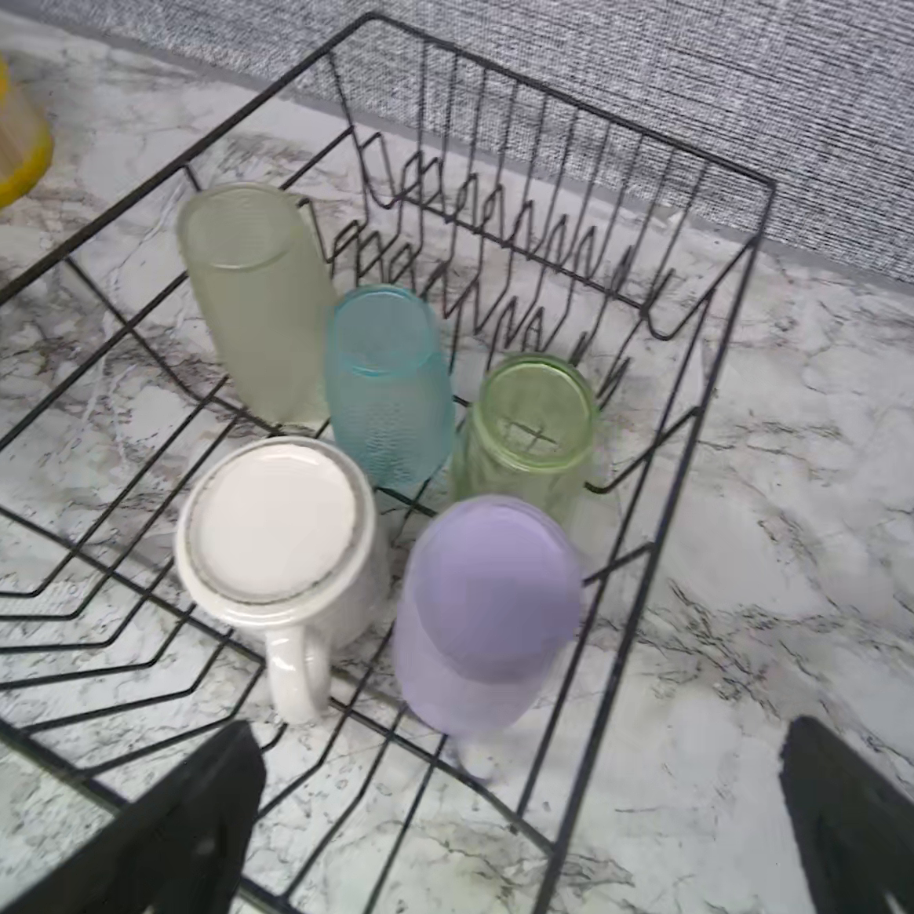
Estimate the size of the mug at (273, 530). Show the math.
Real size ≈ 9.7 cm
Edge pixels: (222, 461), (353, 638)
Apparent size = √((353 − 222)² + (638 − 461)²) = 220 px
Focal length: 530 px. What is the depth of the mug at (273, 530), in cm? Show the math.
Depth = focal length × real size / apparent size = 530 × 9.7 / 220 = 23.4 cm
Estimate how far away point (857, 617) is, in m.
0.354
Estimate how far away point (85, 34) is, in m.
0.549
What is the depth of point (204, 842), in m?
0.079
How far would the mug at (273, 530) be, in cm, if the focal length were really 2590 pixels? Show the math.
Depth = focal length × real size / apparent size = 2590 × 9.7 / 220 = 114.2 cm
